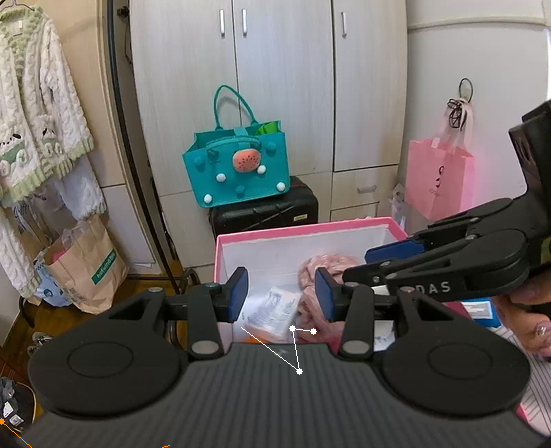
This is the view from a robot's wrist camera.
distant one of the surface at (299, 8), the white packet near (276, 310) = the surface at (299, 8)
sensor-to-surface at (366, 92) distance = 88 centimeters
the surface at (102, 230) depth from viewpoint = 90 centimeters
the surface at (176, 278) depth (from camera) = 104 centimeters
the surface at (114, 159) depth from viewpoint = 89 centimeters
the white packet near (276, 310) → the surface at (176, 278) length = 91 centimeters
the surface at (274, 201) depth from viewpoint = 81 centimeters
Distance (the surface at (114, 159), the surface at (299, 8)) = 92 centimeters
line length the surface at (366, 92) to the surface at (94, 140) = 111 centimeters
